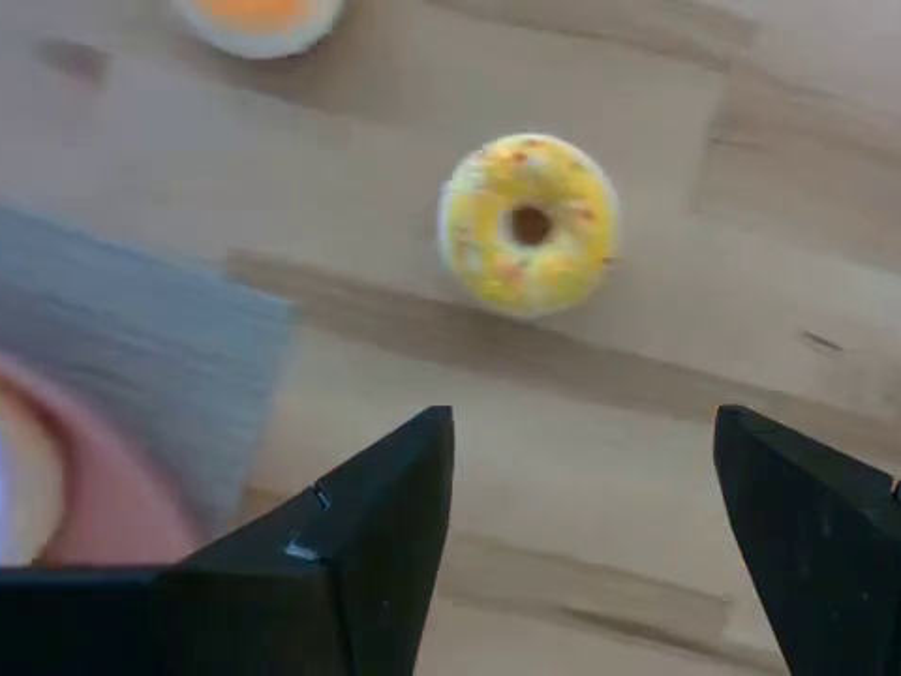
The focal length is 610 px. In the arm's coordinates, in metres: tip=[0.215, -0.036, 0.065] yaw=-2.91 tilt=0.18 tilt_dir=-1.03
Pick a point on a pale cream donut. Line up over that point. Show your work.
Pale cream donut: pixel (2, 453)
Spot straight below the gripper: (587, 349)
Offset right in the picture: about -0.153 m
Offset up in the picture: about -0.022 m
Picture right, in the arm's axes = (cos(yaw), sin(yaw)) = (cos(-2.91), sin(-2.91)) = (-0.973, -0.230)
Picture up, in the arm's axes = (-sin(yaw), cos(yaw)) = (0.230, -0.973)
Move = offset right * picture right + offset up * picture up = -0.153 * (-0.973, -0.230) + (-0.022) * (0.230, -0.973) = (0.144, 0.057) m
New position = tip + move = (0.215, -0.036) + (0.144, 0.057) = (0.359, 0.021) m
Distance to move = sqrt(0.144^2 + 0.057^2) = 0.155 m
Already lined up (within 0.02 m)? 0.155 >= 0.02, so no
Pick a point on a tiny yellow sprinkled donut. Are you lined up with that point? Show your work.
Tiny yellow sprinkled donut: pixel (528, 207)
Spot straight below the gripper: (587, 349)
Offset right in the picture: about -0.018 m
Offset up in the picture: about 0.042 m
Picture right, in the arm's axes = (cos(yaw), sin(yaw)) = (cos(-2.91), sin(-2.91)) = (-0.973, -0.230)
Picture up, in the arm's axes = (-sin(yaw), cos(yaw)) = (0.230, -0.973)
Move = offset right * picture right + offset up * picture up = -0.018 * (-0.973, -0.230) + 0.042 * (0.230, -0.973) = (0.027, -0.037) m
New position = tip + move = (0.215, -0.036) + (0.027, -0.037) = (0.242, -0.073) m
Distance to move = sqrt(0.027^2 + (-0.037)^2) = 0.046 m
Lined up (within 0.02 m)? 0.046 >= 0.02, so no
